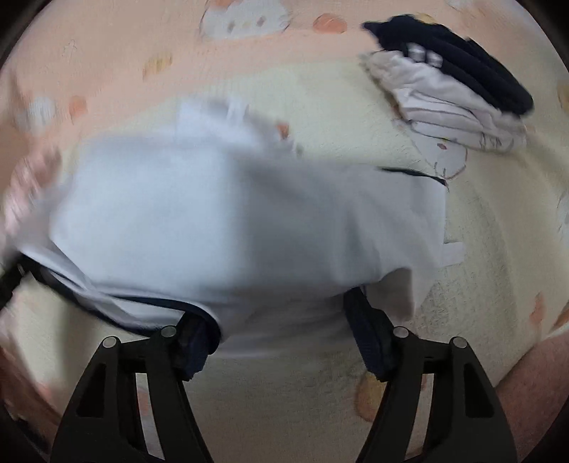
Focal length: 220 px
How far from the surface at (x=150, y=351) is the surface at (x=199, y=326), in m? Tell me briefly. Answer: Measured point to point, the surface at (x=199, y=326) and the surface at (x=150, y=351) are 0.026 m apart.
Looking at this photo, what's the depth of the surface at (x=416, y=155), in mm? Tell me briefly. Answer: The camera sees the surface at (x=416, y=155) at a depth of 238 mm.
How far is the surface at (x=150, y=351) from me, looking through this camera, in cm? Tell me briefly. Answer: In this image, the depth of the surface at (x=150, y=351) is roughly 6.2 cm.
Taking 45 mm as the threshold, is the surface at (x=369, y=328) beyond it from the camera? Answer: Yes.
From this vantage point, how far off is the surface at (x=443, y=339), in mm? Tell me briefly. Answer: From the viewpoint of this photo, the surface at (x=443, y=339) is 156 mm away.
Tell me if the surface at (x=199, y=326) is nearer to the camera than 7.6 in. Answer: Yes.
